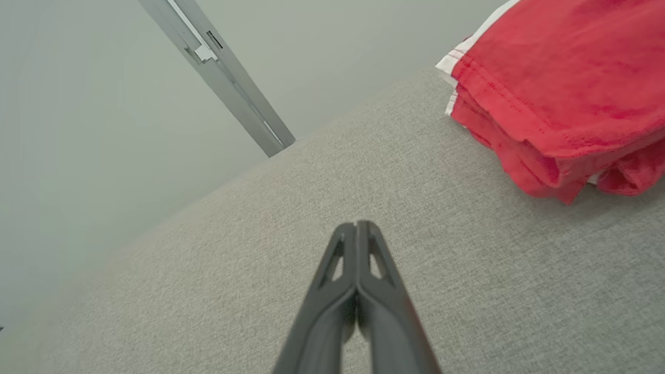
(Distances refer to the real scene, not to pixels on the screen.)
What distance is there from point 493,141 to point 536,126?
0.049 m

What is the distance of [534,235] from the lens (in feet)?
0.620

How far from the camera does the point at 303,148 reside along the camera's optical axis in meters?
0.427

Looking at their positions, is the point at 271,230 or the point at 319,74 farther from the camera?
the point at 319,74

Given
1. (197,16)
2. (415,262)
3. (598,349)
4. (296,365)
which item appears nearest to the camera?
(296,365)

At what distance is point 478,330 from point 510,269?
3.6cm

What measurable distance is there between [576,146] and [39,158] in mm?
935

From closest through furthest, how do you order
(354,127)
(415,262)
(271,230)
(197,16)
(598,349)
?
(598,349)
(415,262)
(271,230)
(354,127)
(197,16)

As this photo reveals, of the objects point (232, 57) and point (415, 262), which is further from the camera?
point (232, 57)

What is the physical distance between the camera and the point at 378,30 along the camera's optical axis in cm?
67.9

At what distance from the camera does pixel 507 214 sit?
20.6cm

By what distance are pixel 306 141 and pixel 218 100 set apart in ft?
1.179

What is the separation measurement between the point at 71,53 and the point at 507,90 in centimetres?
73.4

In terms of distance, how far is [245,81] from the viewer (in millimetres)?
720

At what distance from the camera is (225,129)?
763 mm

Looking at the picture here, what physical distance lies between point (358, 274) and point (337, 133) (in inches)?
13.12

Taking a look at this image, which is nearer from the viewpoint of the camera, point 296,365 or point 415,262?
point 296,365

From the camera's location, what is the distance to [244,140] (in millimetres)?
780

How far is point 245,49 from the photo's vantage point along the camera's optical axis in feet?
2.254

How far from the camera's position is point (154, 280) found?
371 mm

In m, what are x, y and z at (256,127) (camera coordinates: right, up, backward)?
(-0.153, 0.121, -0.768)

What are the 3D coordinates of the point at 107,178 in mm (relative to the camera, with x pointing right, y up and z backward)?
(-484, 19, -803)

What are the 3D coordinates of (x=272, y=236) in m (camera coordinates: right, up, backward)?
(-0.050, -0.043, -0.313)
